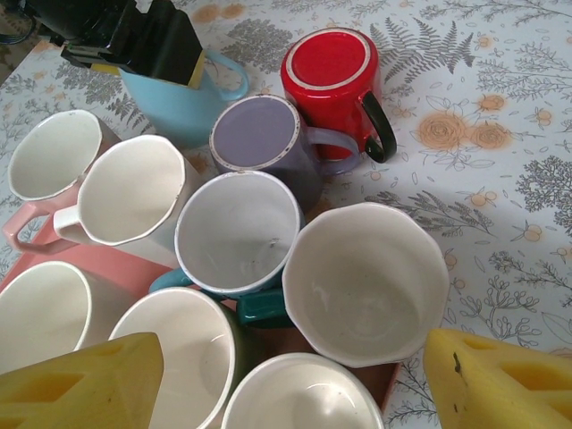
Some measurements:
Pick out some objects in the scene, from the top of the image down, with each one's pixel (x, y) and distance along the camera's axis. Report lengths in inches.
red mug: [332, 76], 10.9 in
purple mug: [267, 133], 10.5 in
pink mug: [47, 169], 11.5 in
white mug: [131, 199], 10.9 in
teal mug: [236, 235], 10.6 in
pink tray: [136, 274], 13.2 in
white mug: [365, 284], 10.6 in
white mug: [52, 309], 9.9 in
white mug: [206, 353], 11.2 in
white mug: [292, 391], 9.7 in

